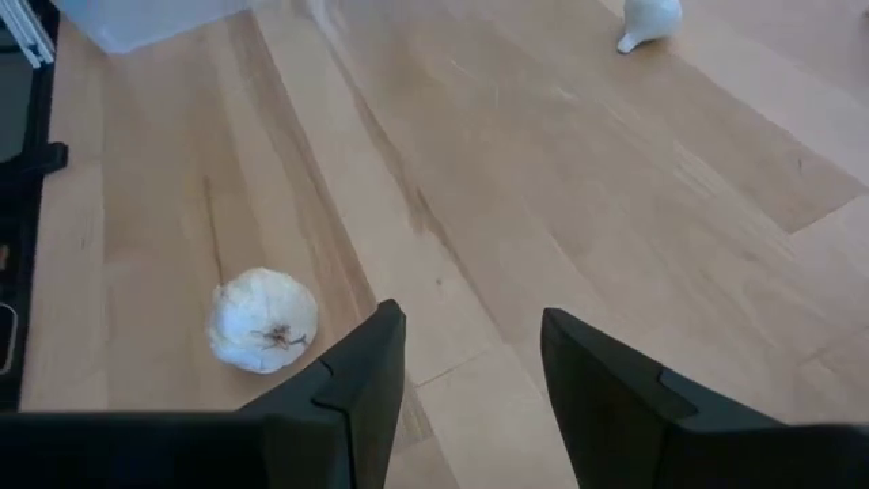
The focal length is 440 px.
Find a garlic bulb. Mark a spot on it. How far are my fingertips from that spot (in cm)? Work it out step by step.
Where the fingertips would meet: pixel (479, 320), depth ≈ 10.9 cm
Garlic bulb: pixel (262, 322), depth ≈ 18.1 cm
Forward = object depth − fingertip depth = 18.1 − 10.9 = 7.2 cm
Right of the fingertips ≈ -8.3 cm
Down from the fingertips ≈ 1.3 cm
Total distance = √(forward² + right² + down²) = √(7.2² + (-8.3)² + 1.3²) = 11.1 cm
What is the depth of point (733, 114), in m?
0.245
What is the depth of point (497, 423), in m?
0.181
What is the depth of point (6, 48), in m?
0.416
